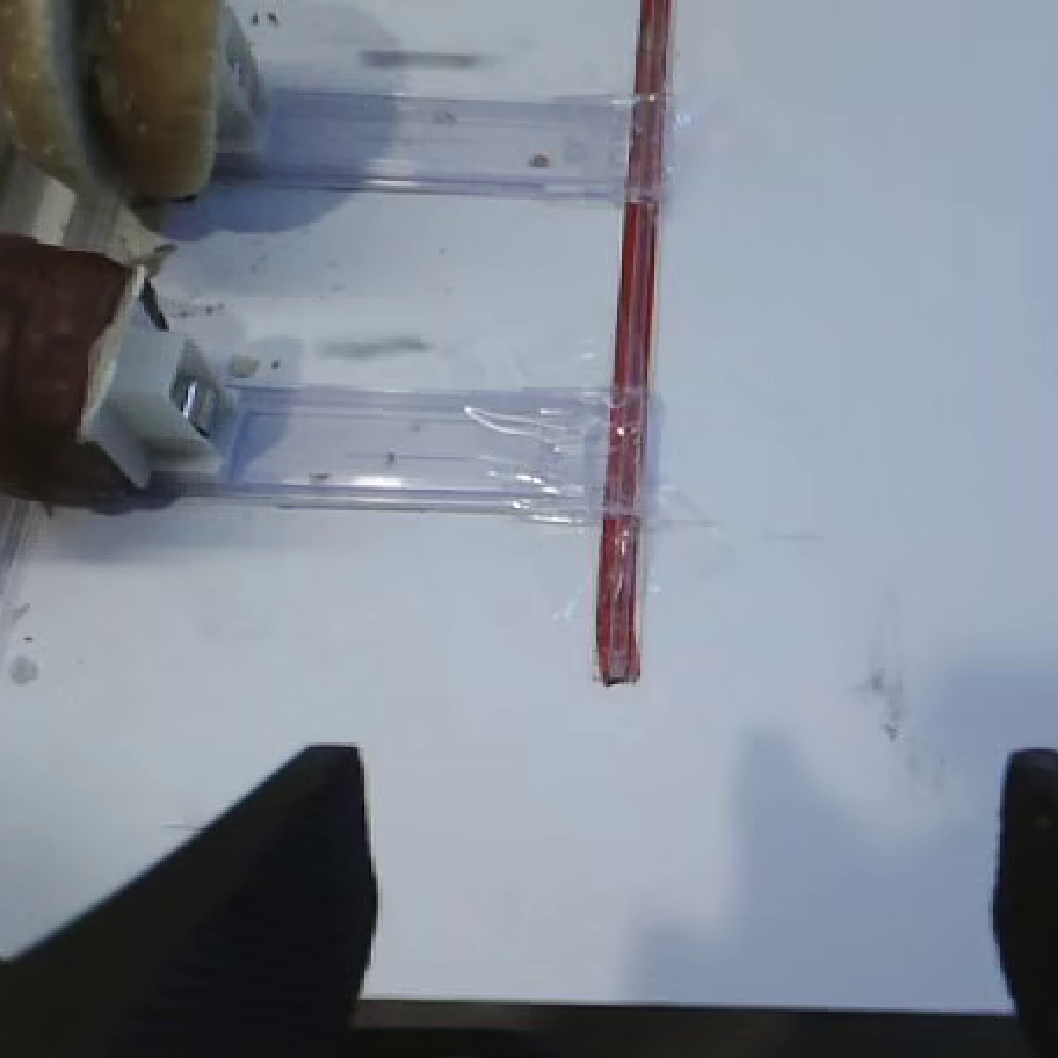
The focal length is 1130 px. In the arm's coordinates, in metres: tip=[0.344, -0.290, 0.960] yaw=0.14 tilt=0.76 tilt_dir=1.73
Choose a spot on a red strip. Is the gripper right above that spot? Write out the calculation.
Red strip: pixel (620, 567)
Going straight down, the gripper lands at: (693, 917)
Error right in the picture ≈ -0.019 m
Error up in the picture ≈ 0.089 m
Picture right, in the arm's axes = (cos(yaw), sin(yaw)) = (cos(0.14), sin(0.14)) = (0.990, 0.140)
Picture up, in the arm's axes = (-sin(yaw), cos(yaw)) = (-0.140, 0.990)
Move = error right * picture right + error up * picture up = -0.019 * (0.990, 0.140) + 0.089 * (-0.140, 0.990) = (-0.031, 0.085) m
Goal = tip + move = (0.344, -0.290) + (-0.031, 0.085) = (0.313, -0.205) m
Distance to move = sqrt((-0.031)^2 + 0.085^2) = 0.090 m
Lined up (within 0.02 m)? 0.090 >= 0.02, so no
